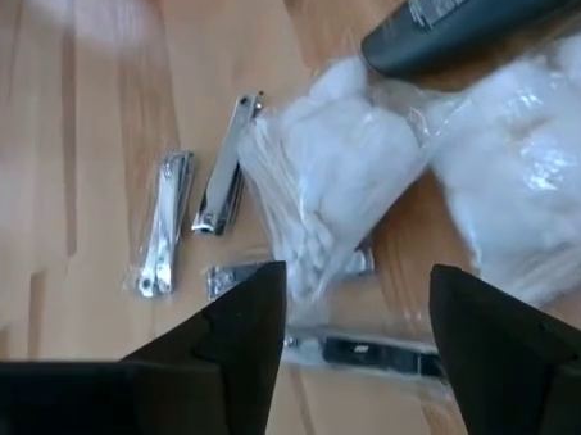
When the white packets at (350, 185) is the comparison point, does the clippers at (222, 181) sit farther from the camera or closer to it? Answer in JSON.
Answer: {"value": "farther"}
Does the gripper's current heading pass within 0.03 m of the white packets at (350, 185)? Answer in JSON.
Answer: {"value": true}
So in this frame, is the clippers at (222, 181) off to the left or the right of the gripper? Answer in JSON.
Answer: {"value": "left"}
